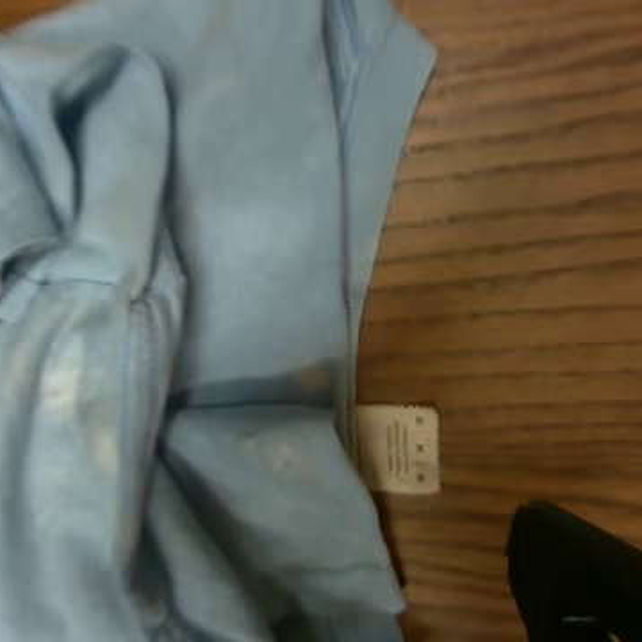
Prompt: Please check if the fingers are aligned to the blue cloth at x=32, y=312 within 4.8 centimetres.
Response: No.

